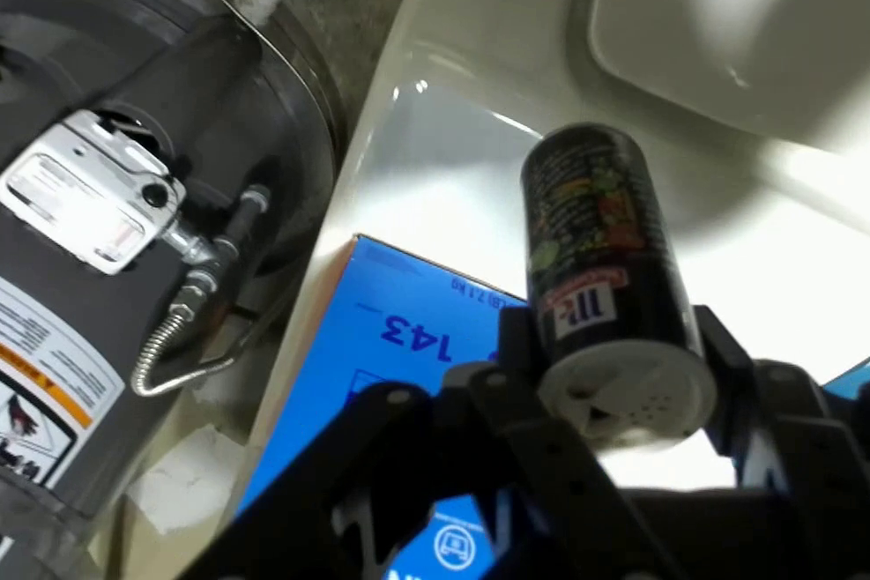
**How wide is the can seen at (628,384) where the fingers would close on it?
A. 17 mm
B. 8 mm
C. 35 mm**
C.

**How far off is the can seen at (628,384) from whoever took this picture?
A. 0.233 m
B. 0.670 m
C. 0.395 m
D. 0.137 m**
D.

